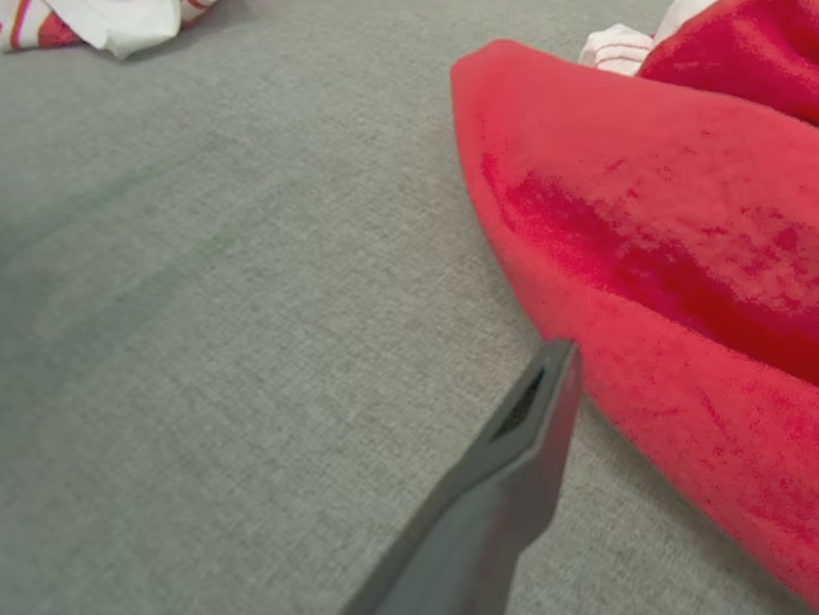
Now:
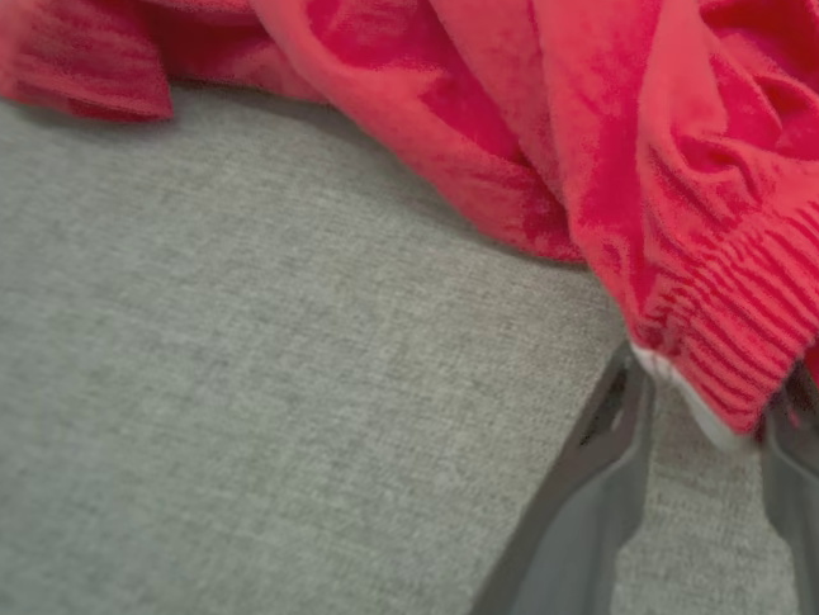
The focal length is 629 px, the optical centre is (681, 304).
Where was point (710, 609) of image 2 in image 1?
out of view
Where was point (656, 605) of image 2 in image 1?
out of view
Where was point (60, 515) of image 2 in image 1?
out of view
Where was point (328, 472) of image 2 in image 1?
out of view
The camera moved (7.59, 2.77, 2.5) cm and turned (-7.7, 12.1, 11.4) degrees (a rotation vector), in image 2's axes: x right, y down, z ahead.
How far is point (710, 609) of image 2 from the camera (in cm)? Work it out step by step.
Match in image 1: out of view, so can't triangulate
Estimated depth ≈ 10.4 cm
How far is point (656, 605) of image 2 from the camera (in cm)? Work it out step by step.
Match in image 1: out of view, so can't triangulate
Estimated depth ≈ 10.3 cm
